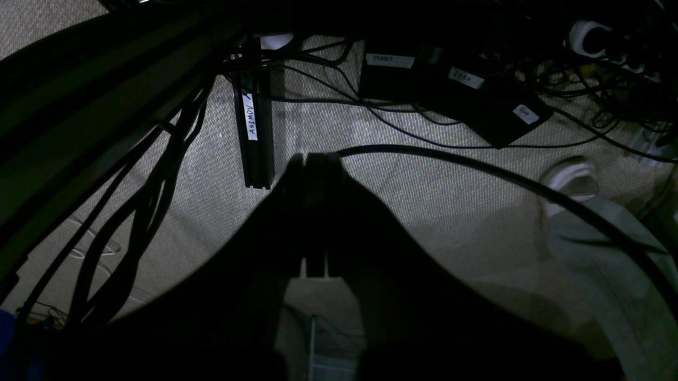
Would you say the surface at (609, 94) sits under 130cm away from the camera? Yep.
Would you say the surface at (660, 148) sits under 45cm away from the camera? Nope.
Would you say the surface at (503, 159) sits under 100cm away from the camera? Yep.
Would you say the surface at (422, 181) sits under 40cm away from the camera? Nope.
